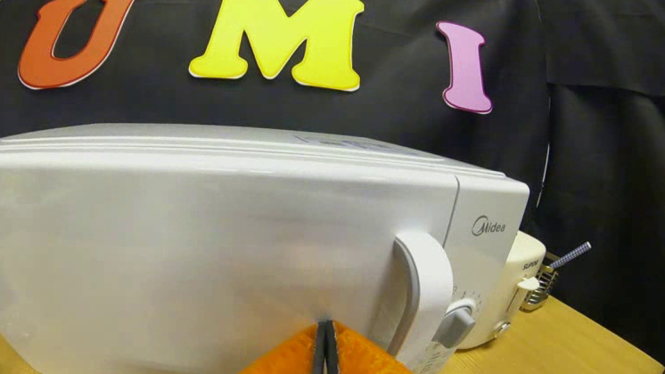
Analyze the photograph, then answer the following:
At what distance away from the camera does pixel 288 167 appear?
0.350ft

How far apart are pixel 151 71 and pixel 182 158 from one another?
49.2 cm

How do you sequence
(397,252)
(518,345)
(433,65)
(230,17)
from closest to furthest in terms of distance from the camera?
(397,252), (518,345), (230,17), (433,65)

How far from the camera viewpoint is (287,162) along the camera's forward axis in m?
0.108

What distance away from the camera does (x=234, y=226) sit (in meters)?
0.104

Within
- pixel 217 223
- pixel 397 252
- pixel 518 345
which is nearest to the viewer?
pixel 217 223

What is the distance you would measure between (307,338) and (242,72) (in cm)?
52.5

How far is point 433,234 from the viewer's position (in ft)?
0.440

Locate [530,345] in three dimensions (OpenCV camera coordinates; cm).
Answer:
(29.0, 25.4, 27.5)

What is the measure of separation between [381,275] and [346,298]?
2.1 centimetres

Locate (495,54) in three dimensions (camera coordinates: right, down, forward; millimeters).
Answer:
(478, -450, 657)

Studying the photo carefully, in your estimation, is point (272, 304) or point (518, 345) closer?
point (272, 304)

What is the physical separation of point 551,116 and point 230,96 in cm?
100.3

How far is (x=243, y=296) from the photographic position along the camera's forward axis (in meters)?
0.111

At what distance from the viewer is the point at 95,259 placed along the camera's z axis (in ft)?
0.288

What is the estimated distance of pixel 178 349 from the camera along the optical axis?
0.108 meters

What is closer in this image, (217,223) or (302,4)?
(217,223)

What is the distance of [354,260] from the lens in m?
0.123

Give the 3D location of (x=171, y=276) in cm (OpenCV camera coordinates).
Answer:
(-6.7, 4.2, 10.0)

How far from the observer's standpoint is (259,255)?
4.30 inches

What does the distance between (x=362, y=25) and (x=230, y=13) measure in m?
0.283

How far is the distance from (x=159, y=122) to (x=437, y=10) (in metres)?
0.732
